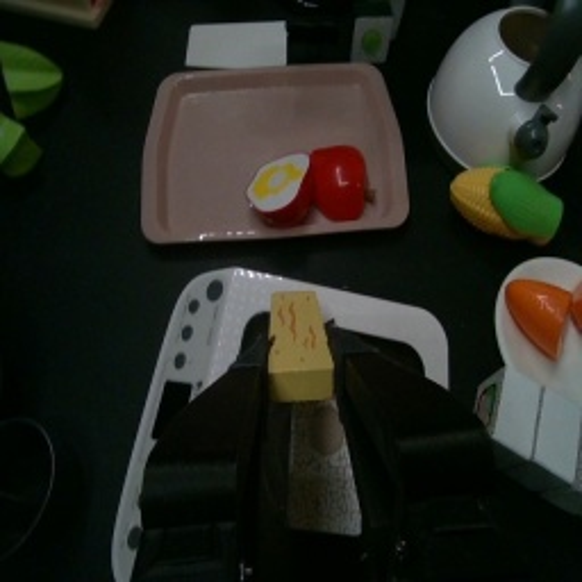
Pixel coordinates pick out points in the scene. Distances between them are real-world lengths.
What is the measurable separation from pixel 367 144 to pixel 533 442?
0.223 metres

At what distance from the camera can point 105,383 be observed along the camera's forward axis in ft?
0.824

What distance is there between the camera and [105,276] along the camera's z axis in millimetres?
281

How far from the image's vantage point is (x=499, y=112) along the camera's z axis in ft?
0.912

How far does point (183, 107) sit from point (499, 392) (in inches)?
12.66

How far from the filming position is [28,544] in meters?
0.195

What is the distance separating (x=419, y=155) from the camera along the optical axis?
32.5cm

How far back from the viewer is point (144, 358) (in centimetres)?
25.7

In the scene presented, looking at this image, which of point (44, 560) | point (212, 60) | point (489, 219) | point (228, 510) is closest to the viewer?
point (228, 510)

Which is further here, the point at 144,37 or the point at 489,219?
the point at 144,37

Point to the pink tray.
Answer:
(217,137)

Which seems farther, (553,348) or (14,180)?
(14,180)

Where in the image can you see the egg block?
[298, 346]

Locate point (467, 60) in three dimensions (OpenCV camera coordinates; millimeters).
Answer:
(146, -146, 294)

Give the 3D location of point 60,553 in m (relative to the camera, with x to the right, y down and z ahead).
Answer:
(-0.140, 0.119, 0.214)

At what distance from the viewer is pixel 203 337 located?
0.771 feet

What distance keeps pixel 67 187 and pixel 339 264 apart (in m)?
0.244

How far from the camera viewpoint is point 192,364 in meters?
0.229

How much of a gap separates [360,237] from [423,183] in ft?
0.246
